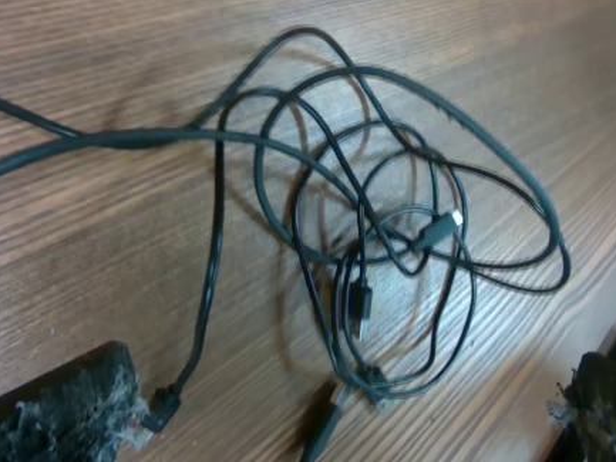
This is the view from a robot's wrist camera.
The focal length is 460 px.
Gripper needs to face the small black plug @ x=165, y=400. What's the shift across and up/down (m)? Just the number. Use signs: + is right and up.
(-0.077, -0.077)
